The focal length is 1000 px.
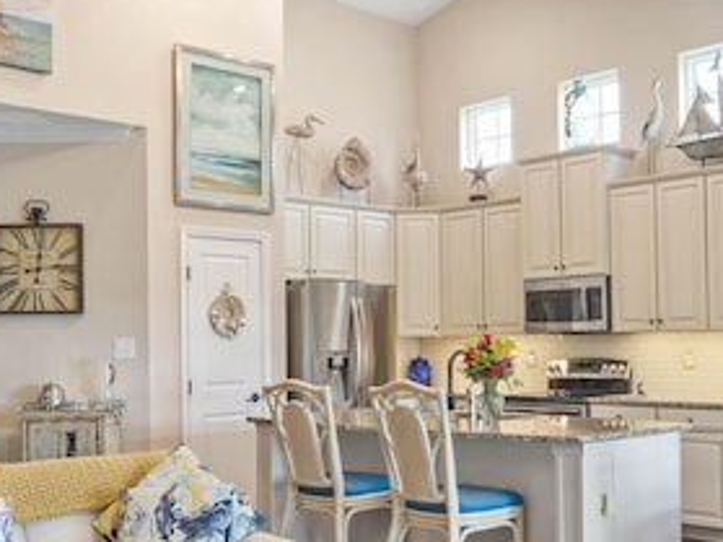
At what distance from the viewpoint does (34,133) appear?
602cm

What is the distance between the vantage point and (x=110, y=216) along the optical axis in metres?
6.11

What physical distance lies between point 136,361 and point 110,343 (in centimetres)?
20

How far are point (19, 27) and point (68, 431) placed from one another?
7.43ft

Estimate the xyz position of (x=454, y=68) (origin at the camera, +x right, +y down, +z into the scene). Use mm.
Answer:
(782, -1687, 8400)

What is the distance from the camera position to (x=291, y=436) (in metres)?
4.63

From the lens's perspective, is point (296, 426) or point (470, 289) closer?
point (296, 426)

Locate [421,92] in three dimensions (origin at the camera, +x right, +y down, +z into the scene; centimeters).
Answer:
(52, -154, 867)

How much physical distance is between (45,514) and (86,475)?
0.20 m

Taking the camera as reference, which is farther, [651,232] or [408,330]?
[408,330]

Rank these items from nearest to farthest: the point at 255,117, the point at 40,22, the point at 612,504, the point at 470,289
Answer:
the point at 612,504 < the point at 40,22 < the point at 255,117 < the point at 470,289

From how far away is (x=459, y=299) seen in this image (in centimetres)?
793

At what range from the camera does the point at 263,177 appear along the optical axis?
6.62 metres

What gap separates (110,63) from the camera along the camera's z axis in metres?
5.85

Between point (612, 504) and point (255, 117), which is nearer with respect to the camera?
point (612, 504)

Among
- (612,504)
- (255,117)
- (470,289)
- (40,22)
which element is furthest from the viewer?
(470,289)

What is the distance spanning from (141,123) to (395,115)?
9.99 ft

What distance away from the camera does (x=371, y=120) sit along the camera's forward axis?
8348mm

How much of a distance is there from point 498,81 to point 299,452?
4399 millimetres

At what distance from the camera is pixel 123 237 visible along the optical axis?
610 centimetres

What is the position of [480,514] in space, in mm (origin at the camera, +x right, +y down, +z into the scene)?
(496, 1014, 4102)

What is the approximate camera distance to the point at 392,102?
336 inches

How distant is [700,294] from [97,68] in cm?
397
